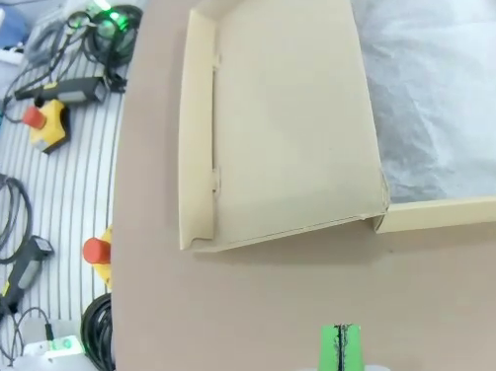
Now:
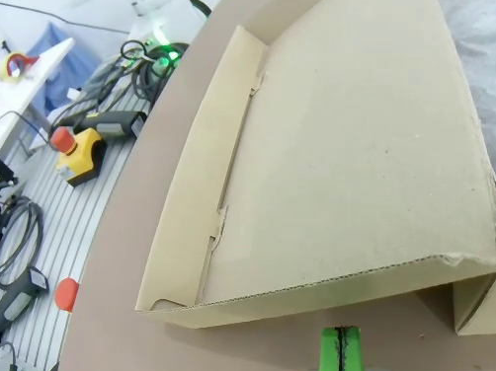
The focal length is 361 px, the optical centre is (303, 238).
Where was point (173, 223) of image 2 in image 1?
[183, 183]
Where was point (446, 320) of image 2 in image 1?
[369, 224]
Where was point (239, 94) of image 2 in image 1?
[204, 71]
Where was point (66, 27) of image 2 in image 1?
out of view
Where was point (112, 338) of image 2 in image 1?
[154, 272]
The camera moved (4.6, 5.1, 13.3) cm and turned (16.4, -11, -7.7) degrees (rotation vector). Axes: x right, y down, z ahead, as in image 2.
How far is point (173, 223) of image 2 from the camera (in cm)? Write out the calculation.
Same point in image 1: (183, 183)
Lens distortion: too large to triangulate
Estimated depth ≈ 26.3 cm
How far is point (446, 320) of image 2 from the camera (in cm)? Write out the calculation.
Same point in image 1: (369, 224)
Lens distortion: too large to triangulate
Estimated depth ≈ 18.4 cm
